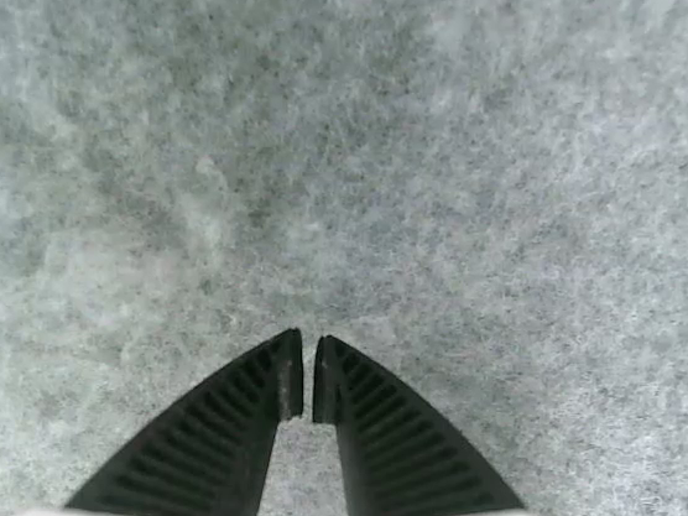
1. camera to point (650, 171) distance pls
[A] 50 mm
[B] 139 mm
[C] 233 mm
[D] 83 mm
[B] 139 mm
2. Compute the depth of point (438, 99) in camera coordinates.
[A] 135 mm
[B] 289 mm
[A] 135 mm
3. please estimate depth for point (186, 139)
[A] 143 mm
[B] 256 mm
[A] 143 mm
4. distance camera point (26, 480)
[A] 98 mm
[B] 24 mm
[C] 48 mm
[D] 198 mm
[D] 198 mm
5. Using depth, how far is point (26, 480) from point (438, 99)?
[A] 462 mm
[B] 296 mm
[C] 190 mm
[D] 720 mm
[C] 190 mm
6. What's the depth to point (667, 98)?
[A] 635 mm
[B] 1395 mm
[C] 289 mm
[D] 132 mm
[D] 132 mm
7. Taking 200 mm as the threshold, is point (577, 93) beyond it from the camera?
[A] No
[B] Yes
[A] No
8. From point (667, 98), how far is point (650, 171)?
17 mm.
